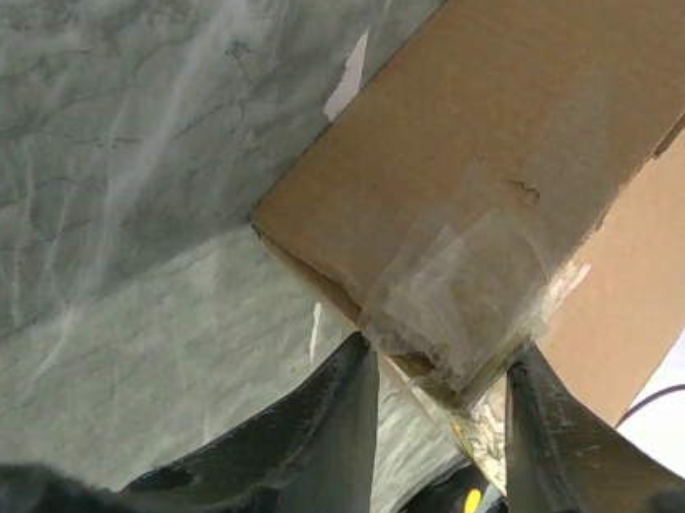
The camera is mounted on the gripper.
[request] the depth at pixel (314, 312)?
[reply] 20.0cm
[request] Please identify which of pixel (276, 131) and pixel (659, 475) is nearest the camera.
[reply] pixel (659, 475)
[request] Pixel (340, 469) vs pixel (552, 261): is the first one nearer the camera? True or false?
[reply] true
